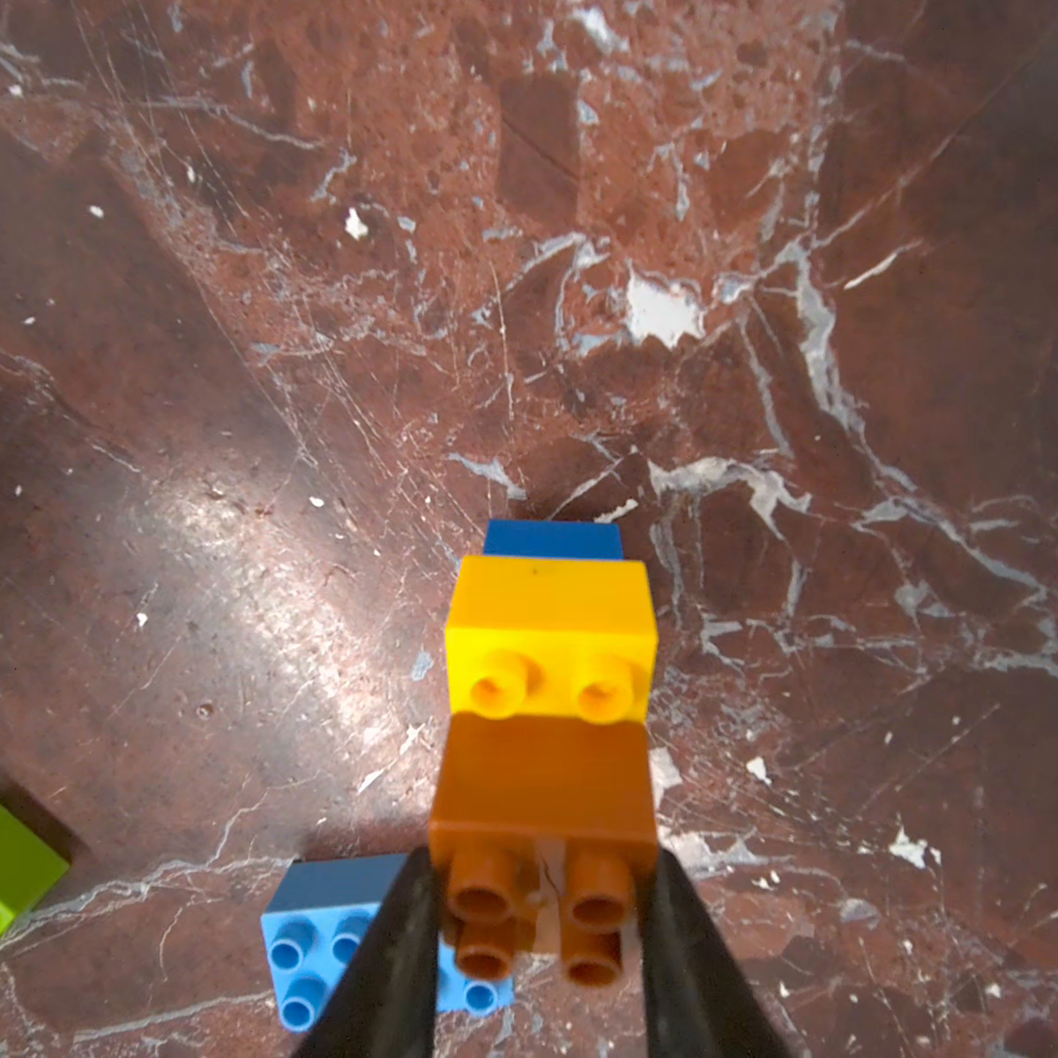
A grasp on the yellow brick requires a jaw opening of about 3.2 cm.
